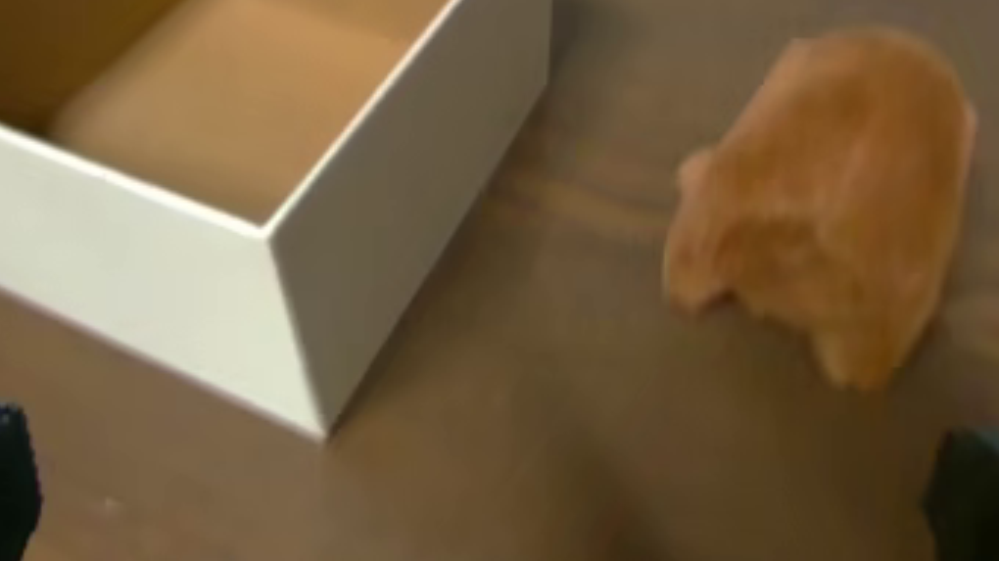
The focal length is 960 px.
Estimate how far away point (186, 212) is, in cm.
23.0
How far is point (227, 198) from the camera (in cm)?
36.6
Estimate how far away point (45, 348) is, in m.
0.321
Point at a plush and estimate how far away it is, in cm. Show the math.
Position in the image: (818, 218)
Opposite edges: (768, 319), (907, 37)
Apparent size = sqrt((907 - 768)^2 + (319 - 37)^2) = 314 px
Physical size ≈ 9.9 cm
Distance = focal length * physical size / apparent size = 960 * 9.9 / 314 = 30.3 cm
